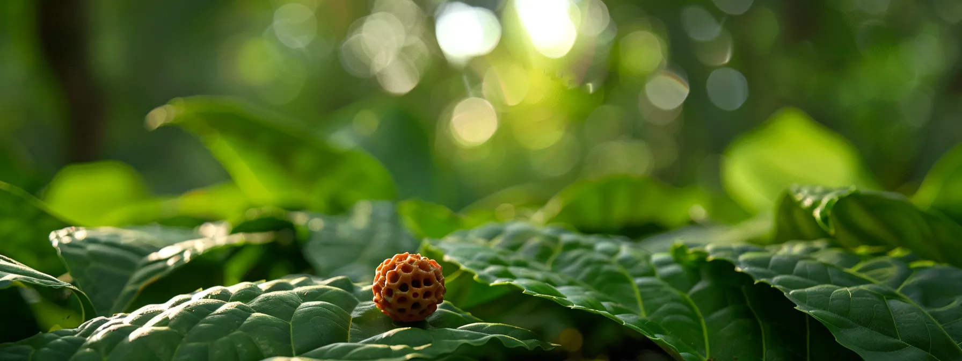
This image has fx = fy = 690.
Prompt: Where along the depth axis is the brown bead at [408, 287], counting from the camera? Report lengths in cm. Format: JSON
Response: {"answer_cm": 16.6}

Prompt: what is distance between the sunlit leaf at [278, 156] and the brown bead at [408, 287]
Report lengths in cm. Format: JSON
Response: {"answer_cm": 15.6}

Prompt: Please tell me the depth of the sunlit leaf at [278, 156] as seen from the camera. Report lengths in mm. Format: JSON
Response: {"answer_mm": 300}

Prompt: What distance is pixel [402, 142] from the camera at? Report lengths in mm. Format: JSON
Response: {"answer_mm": 393}

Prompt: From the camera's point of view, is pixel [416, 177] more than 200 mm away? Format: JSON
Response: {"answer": true}

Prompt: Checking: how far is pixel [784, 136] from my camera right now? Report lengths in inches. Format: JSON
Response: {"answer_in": 12.4}

